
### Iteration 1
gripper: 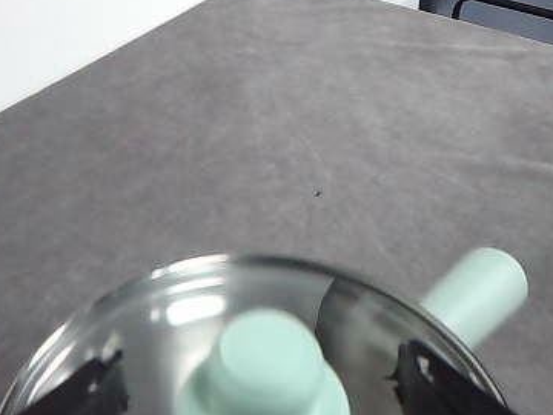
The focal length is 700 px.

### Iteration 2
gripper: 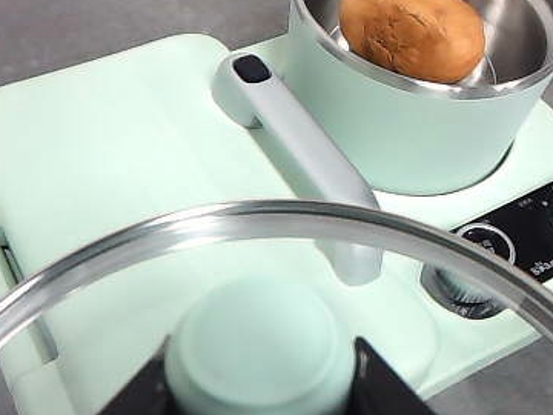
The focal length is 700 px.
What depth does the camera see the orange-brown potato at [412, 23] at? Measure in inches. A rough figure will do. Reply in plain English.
Around 15 inches.
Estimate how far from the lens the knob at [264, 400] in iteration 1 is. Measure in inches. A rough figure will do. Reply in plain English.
Approximately 7 inches.
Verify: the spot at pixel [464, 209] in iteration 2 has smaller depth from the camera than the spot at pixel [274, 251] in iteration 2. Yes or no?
no
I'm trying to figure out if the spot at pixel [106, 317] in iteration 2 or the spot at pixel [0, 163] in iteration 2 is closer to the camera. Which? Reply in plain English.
Pretty sure it's the spot at pixel [106, 317] in iteration 2.
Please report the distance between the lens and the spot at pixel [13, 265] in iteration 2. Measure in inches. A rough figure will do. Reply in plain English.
The depth is 14 inches.
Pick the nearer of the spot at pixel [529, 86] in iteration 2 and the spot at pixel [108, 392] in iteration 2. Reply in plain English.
The closer one is the spot at pixel [108, 392] in iteration 2.
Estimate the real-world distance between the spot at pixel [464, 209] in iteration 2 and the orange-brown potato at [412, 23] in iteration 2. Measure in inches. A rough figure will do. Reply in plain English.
roughly 4 inches
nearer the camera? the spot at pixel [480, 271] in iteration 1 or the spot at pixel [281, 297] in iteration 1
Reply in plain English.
The spot at pixel [281, 297] in iteration 1 is closer.
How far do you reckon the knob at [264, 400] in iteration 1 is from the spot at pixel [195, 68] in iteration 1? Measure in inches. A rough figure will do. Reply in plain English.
About 22 inches.
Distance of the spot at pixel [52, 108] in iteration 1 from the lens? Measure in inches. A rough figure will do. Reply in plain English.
24 inches from the camera.
